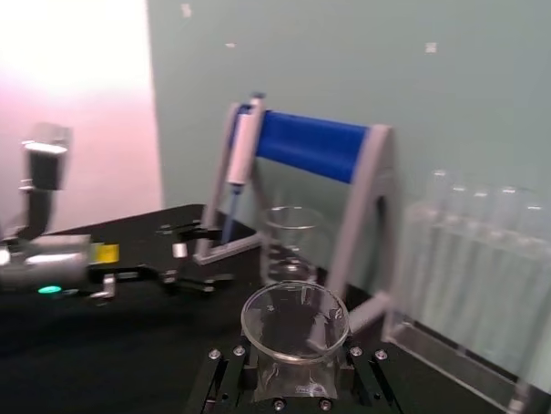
Input: Compare the spot at pixel (163, 372) with the spot at pixel (341, 39): which one is closer to the camera?
Output: I'd say the spot at pixel (163, 372).
Input: Determine whether the spot at pixel (121, 174) or the spot at pixel (65, 56) is closer to the camera.
Output: The spot at pixel (65, 56) is nearer the lens.
Input: Pick the farther one: the spot at pixel (26, 159) or the spot at pixel (413, 109).
Output: The spot at pixel (413, 109) is further away.
Input: Range to the spot at pixel (56, 365)?
Output: Somewhere near 15.7in.
